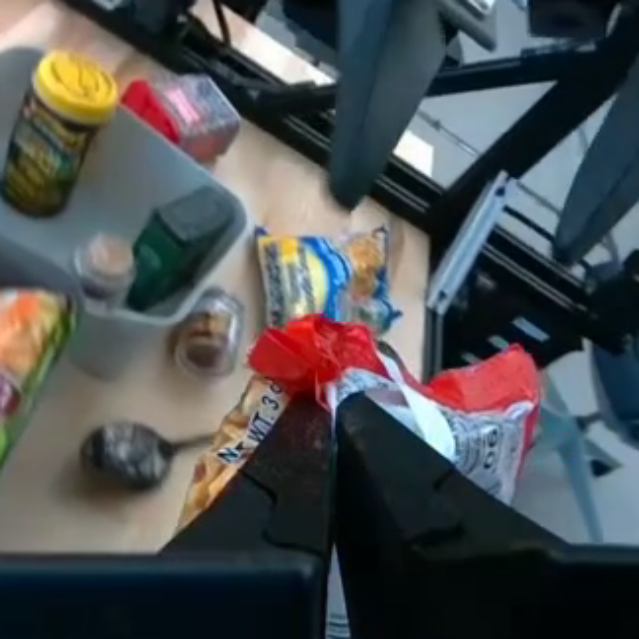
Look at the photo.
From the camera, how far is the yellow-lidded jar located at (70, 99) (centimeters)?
Approx. 36.8 cm
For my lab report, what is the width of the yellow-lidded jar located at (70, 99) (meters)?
Approx. 0.045 m
